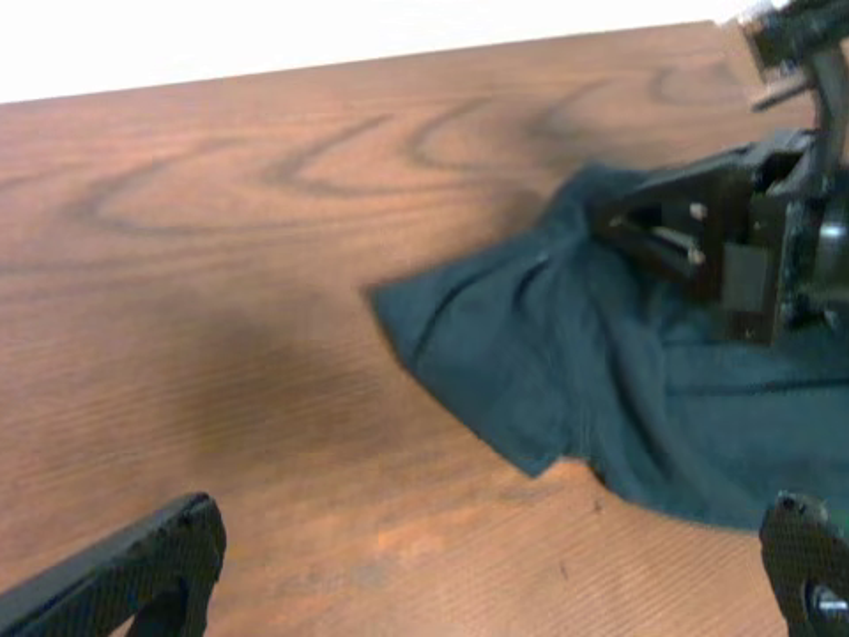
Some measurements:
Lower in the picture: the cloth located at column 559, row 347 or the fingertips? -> the fingertips
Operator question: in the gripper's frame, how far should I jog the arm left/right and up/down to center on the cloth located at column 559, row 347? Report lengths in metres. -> right by 0.038 metres, down by 0.094 metres
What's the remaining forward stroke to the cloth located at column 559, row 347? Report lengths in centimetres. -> 23.1 centimetres
